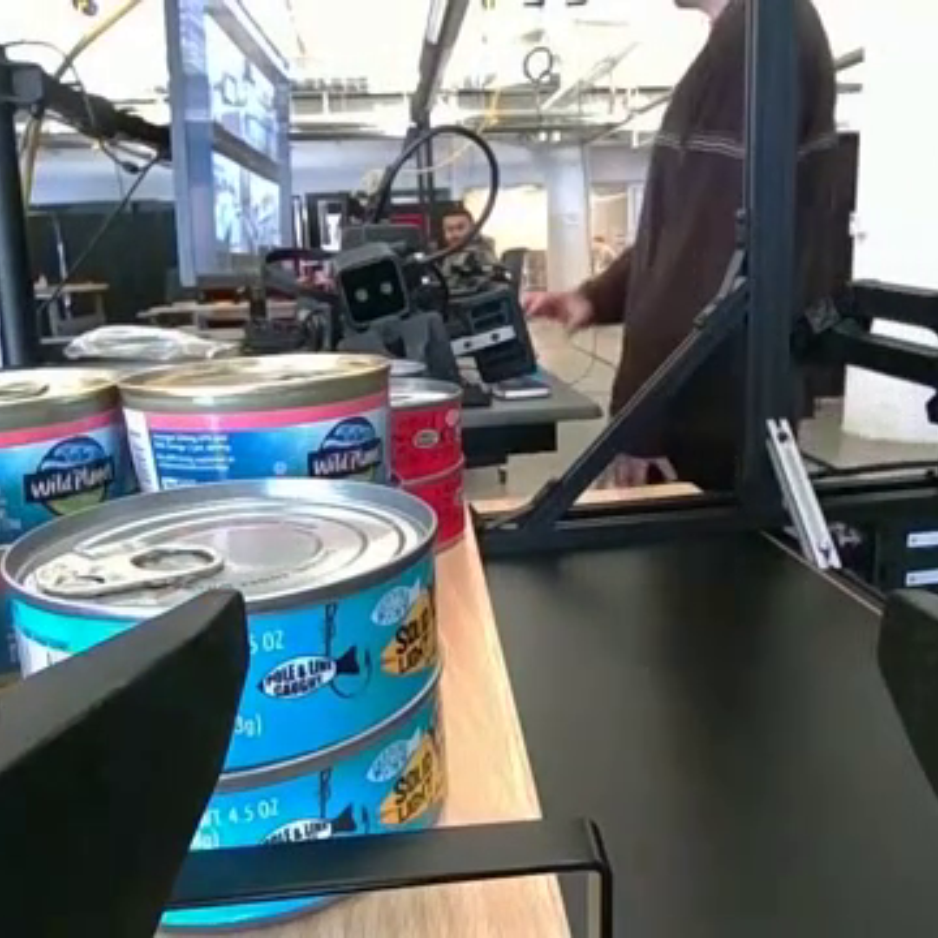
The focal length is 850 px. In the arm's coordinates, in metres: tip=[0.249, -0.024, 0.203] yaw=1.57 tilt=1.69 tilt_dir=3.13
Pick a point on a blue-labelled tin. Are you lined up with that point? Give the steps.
Blue-labelled tin: pixel (308, 543)
Spot straight below the gripper: (575, 888)
Gap right in the image ~ -0.049 m
Gap up in the image ~ 0.067 m
Image right, in the arm's axes = (cos(yaw), sin(yaw)) = (cos(1.57), sin(1.57)) = (0.001, 1.000)
Image up, in the arm's axes = (-sin(yaw), cos(yaw)) = (-1.000, 0.001)
Move = gap right * image right + gap up * image up = -0.049 * (0.001, 1.000) + 0.067 * (-1.000, 0.001) = (-0.067, -0.049) m
Target = tip + move = (0.249, -0.024) + (-0.067, -0.049) = (0.182, -0.073) m
Length of the move = sqrt((-0.067)**2 + (-0.049)**2) = 0.083 m
Lined up (within 0.02 m)? 0.083 >= 0.02, so no
